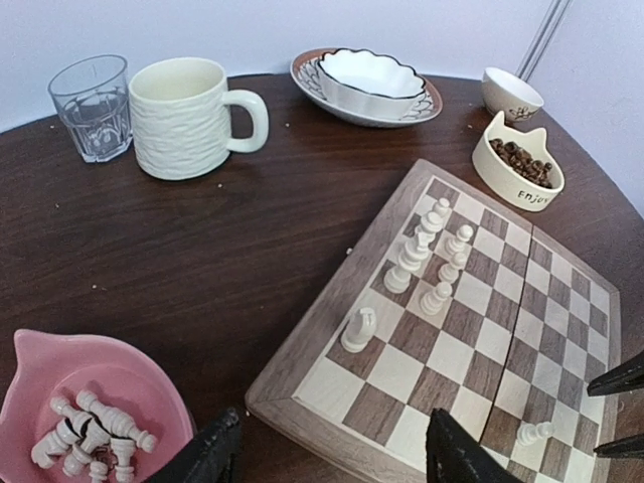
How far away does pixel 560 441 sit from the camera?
18.7 cm

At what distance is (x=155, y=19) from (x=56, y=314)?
1.205 ft

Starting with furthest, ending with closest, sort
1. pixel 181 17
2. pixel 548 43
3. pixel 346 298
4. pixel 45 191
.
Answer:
pixel 548 43
pixel 181 17
pixel 45 191
pixel 346 298

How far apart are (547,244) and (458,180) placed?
0.388 feet

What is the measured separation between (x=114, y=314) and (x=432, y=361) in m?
0.23

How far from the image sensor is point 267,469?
17.6 cm

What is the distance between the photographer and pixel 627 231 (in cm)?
41.7

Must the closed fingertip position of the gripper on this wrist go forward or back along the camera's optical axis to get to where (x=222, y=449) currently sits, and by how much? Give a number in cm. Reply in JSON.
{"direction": "back", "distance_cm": 1.7}

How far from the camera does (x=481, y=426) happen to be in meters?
0.19

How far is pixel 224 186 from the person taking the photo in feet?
0.99

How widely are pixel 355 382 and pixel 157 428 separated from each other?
0.13 m

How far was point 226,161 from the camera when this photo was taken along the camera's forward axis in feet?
1.05

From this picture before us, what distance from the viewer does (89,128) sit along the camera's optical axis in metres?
0.26

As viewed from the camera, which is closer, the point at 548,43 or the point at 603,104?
the point at 603,104

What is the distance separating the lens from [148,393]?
0.18 meters

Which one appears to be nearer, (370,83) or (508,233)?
(508,233)

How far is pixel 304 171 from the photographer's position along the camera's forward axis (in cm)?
33.0

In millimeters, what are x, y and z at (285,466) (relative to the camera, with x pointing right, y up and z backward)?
(-28, -133, -180)

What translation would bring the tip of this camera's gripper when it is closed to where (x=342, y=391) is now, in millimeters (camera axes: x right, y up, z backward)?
(6, -31, -98)

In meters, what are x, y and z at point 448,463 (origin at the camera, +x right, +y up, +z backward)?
(0.030, -0.054, -0.071)

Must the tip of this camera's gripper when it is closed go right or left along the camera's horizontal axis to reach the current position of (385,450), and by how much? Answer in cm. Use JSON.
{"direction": "right", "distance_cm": 3.1}

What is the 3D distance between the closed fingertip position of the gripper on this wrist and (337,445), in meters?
0.10

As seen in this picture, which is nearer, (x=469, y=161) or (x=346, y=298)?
(x=346, y=298)

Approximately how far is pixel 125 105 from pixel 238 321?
0.24 m

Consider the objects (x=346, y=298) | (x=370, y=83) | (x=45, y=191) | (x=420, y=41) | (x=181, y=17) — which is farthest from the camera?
(x=420, y=41)

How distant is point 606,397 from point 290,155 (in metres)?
0.39

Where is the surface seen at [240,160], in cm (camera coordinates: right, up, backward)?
(-9.1, 9.2, -32.5)
